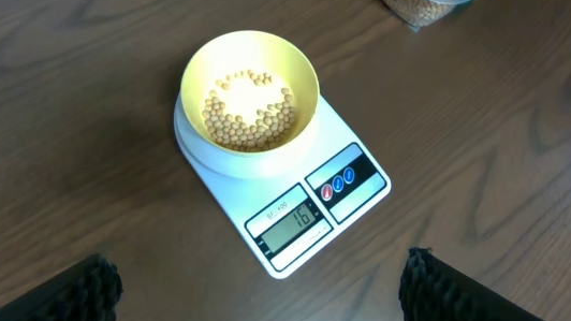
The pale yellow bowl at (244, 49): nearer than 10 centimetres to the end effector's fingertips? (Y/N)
N.
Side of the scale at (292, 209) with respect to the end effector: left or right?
Right.
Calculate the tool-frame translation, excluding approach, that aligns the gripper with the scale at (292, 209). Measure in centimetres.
Move 2.9 centimetres right and 12.3 centimetres down.
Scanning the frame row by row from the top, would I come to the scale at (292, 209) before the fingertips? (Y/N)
Y.
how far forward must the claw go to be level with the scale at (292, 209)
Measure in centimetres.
I'd say 20.3 centimetres.
